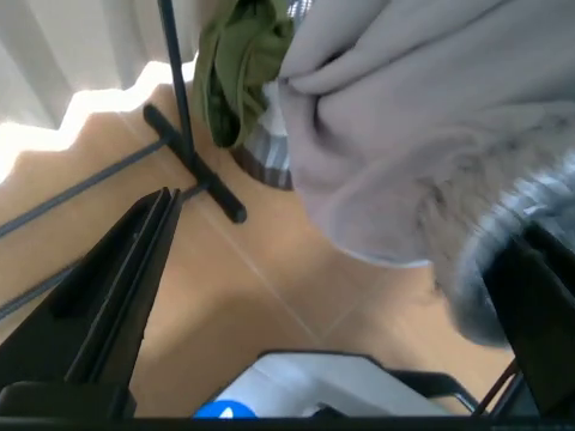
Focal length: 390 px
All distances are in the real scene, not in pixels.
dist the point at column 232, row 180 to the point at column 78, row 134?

38.7 cm.

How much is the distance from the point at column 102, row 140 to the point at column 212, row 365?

58.7 cm.

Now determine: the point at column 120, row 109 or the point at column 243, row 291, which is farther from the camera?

The point at column 120, row 109.

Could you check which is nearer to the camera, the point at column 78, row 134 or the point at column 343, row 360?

The point at column 343, row 360.

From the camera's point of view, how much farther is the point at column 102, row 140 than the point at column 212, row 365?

16.6 cm.

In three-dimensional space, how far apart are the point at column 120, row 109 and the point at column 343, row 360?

81.5 cm.

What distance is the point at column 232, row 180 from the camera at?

94.1 cm.

